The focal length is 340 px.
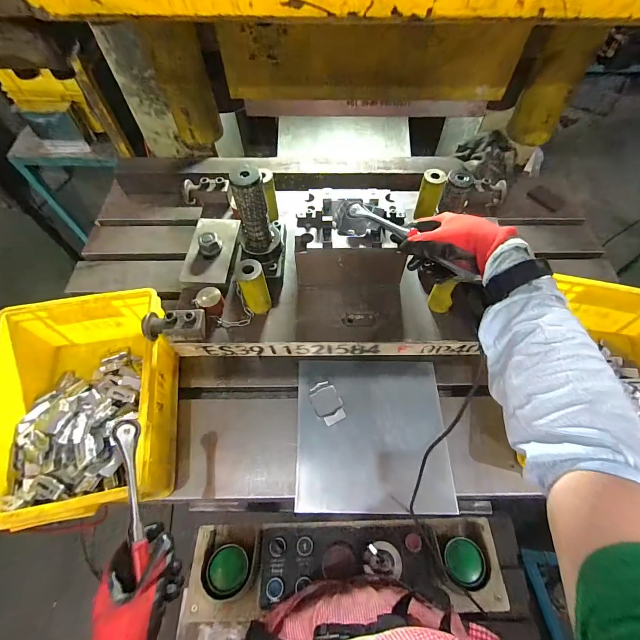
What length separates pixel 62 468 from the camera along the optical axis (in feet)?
1.723

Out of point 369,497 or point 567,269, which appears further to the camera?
point 567,269

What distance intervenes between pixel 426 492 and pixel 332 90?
22.86 inches

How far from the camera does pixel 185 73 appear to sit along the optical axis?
0.881ft

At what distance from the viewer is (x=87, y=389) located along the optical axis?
61.4cm

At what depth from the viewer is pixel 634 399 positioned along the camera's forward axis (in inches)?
21.45

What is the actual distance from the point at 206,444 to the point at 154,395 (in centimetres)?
13.3

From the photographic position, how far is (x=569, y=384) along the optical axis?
28.6 centimetres

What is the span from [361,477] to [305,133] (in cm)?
109.5

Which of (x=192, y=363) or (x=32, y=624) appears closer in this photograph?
(x=192, y=363)

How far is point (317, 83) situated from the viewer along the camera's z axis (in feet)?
0.948

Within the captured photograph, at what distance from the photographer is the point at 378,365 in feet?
2.238

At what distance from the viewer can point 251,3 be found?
0.111 meters

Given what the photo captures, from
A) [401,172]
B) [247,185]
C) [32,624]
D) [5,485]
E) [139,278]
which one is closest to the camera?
[247,185]

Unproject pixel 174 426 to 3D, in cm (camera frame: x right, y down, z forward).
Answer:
(-25.8, 19.1, 61.2)

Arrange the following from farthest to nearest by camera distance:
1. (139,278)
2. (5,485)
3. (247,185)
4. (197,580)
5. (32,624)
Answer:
(32,624)
(139,278)
(197,580)
(5,485)
(247,185)

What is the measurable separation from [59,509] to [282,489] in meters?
0.298

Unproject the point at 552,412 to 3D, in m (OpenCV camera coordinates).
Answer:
(0.208, 0.082, 0.291)

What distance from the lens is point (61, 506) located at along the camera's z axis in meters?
0.448

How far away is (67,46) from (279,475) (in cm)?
57.7

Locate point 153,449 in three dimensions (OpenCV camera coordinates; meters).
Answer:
(-0.265, 0.208, 0.549)

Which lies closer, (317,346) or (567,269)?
(317,346)
